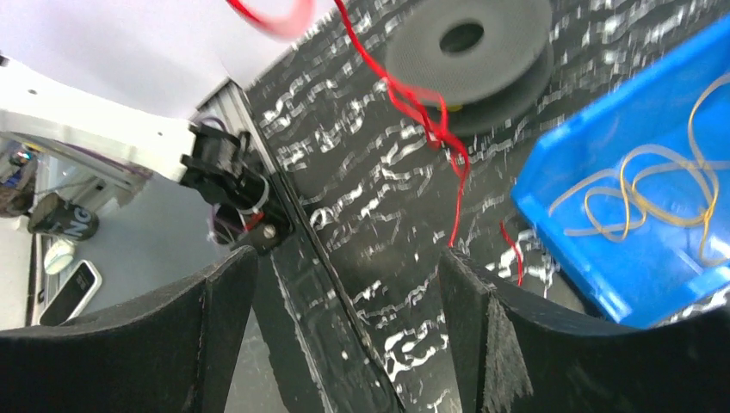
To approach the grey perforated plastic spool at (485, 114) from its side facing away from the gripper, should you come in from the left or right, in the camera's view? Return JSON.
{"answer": "right"}
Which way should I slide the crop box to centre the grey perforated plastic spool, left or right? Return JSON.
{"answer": "right"}
